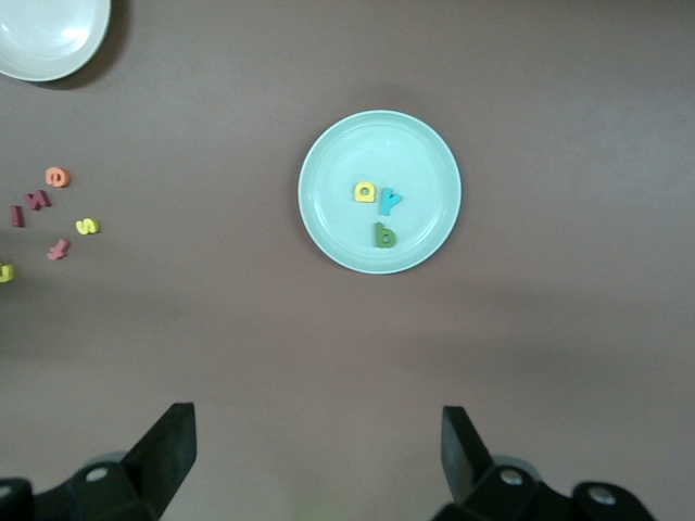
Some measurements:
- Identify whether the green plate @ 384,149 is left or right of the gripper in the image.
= right
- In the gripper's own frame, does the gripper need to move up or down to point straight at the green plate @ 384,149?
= up
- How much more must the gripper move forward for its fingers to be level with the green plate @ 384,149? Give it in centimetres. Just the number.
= 38
